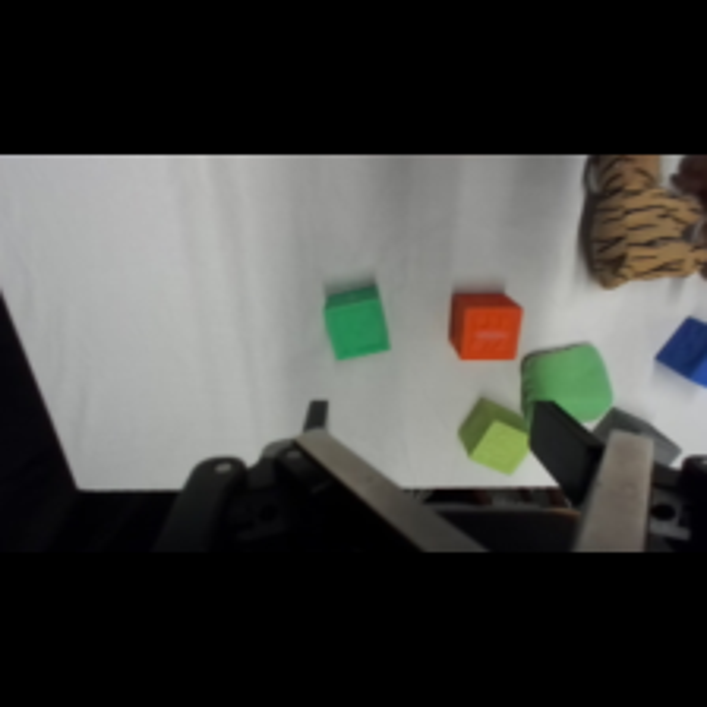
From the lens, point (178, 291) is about 41.5 cm away.
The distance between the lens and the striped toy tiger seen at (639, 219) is 32.0 cm.
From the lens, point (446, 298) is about 41.0 cm away.
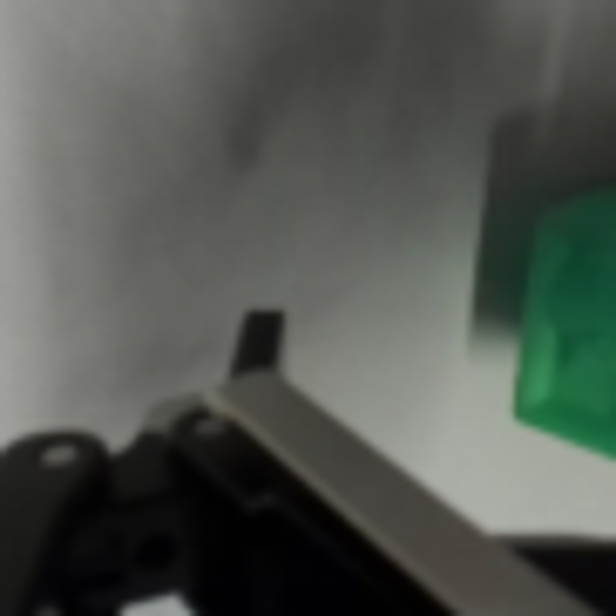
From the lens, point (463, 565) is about 8.0 cm away.
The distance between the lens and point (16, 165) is 20.8 cm.
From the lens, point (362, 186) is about 21.3 cm away.
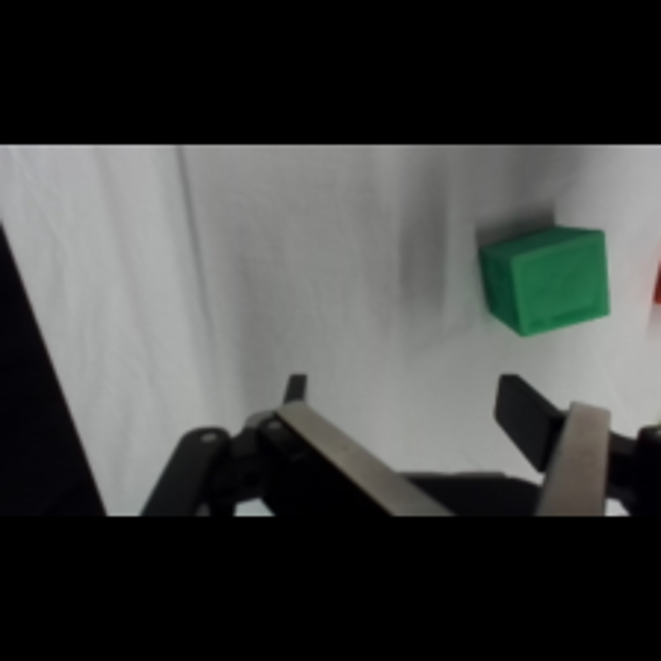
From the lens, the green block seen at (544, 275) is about 21.8 cm away.
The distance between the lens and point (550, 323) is 22.8 cm.
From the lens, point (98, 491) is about 34.8 cm away.
